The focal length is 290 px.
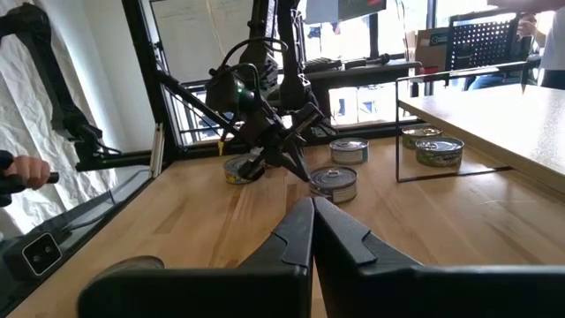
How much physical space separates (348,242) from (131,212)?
0.555 meters

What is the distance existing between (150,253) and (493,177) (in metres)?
0.564

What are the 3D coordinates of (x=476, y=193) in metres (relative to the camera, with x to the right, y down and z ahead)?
(0.296, 0.052, 0.449)

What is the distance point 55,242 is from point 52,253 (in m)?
0.014

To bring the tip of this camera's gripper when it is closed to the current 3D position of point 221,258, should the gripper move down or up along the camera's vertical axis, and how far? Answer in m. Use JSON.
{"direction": "down", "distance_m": 0.111}

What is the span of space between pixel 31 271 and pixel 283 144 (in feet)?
1.250

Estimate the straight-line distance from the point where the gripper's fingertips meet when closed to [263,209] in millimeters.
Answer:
381

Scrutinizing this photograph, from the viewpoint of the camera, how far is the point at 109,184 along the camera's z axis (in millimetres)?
2558

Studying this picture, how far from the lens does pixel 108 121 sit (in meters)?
2.619

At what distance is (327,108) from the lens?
3.246 ft

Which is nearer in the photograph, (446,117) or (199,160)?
(446,117)

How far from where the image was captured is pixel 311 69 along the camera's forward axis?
103.2 centimetres

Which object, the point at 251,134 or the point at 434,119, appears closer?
the point at 434,119

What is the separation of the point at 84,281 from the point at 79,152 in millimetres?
539

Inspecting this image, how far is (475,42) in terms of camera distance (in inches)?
79.06

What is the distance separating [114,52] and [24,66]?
0.787m

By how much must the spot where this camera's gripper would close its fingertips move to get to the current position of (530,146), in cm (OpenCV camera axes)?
(19.0, -3.0, 12.7)

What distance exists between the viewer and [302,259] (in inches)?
2.42

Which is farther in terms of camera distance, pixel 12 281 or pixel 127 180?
pixel 127 180

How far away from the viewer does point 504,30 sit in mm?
2031

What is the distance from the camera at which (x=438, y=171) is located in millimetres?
531

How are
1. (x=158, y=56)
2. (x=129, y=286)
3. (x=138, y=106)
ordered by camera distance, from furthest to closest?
(x=138, y=106) > (x=158, y=56) > (x=129, y=286)

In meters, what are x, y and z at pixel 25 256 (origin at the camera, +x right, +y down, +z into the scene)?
(-0.326, 0.120, 0.352)

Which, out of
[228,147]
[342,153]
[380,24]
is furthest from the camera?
[380,24]

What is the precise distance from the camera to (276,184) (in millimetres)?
567

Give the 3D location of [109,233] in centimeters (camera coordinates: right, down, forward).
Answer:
(-29.2, 12.1, 46.5)

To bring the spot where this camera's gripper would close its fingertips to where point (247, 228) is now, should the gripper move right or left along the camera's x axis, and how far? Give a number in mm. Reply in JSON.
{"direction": "left", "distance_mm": 72}
